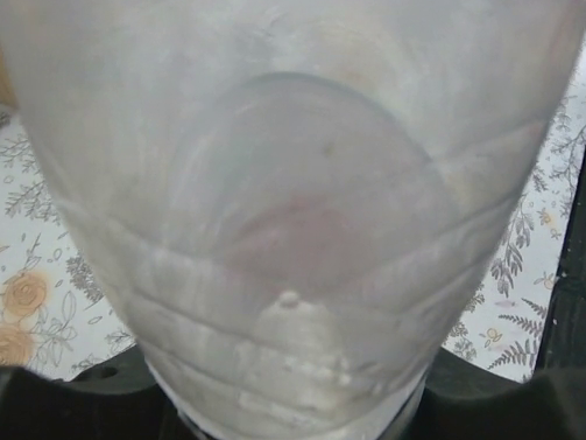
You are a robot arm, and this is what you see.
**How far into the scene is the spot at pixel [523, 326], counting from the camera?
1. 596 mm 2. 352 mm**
2

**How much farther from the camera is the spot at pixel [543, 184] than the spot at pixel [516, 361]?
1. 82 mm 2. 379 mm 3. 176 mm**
1

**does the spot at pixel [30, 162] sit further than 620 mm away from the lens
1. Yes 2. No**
2

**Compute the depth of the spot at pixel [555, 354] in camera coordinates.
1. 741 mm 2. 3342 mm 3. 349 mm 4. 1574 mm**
3

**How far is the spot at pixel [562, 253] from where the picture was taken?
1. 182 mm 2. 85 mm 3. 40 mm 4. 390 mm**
4

